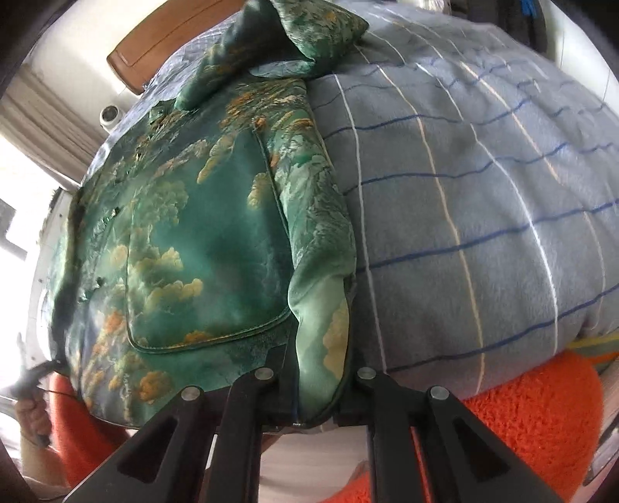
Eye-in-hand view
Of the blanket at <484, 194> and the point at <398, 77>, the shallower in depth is the blanket at <484, 194>.
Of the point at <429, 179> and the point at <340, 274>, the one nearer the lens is the point at <340, 274>.
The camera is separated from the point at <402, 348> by 3.4 inches.
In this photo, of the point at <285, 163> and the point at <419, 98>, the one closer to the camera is the point at <285, 163>.
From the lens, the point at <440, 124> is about 5.0 inches away.
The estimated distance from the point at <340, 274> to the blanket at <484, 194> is 3.9 inches.
